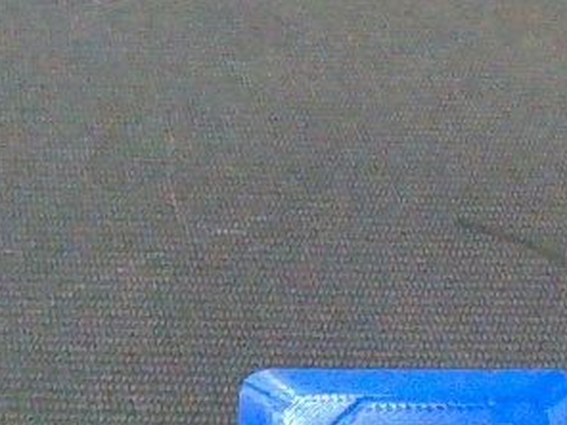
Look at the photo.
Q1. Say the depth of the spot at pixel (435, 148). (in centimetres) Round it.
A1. Estimated at 22 centimetres.

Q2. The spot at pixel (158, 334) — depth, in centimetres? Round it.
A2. Approximately 18 centimetres.

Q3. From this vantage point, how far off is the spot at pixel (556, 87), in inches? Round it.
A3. Roughly 9 inches from the viewpoint.

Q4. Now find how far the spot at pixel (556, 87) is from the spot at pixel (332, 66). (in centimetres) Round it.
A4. Roughly 7 centimetres in a straight line.

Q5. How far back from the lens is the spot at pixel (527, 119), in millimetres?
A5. Depth: 225 millimetres.

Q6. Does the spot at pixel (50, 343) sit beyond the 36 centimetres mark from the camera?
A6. no

